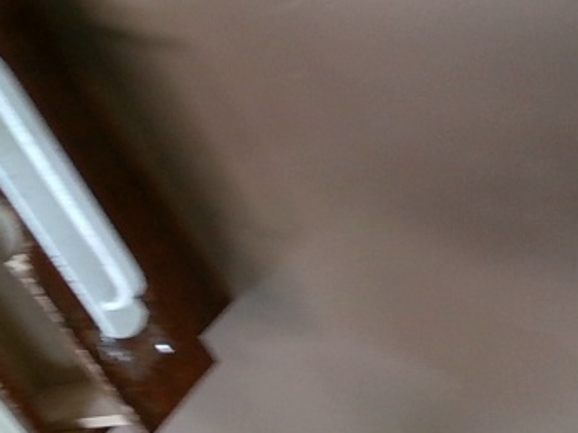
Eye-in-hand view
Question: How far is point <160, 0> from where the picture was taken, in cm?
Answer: 46.9 centimetres

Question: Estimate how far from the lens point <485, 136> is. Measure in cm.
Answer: 39.4 centimetres

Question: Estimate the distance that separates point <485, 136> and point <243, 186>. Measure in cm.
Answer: 20.7 centimetres

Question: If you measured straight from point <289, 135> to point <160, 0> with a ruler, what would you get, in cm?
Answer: 13.2 centimetres

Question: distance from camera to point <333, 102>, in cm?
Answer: 43.8 centimetres

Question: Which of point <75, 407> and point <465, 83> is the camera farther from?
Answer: point <75, 407>

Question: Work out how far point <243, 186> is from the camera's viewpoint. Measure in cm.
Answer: 52.5 centimetres

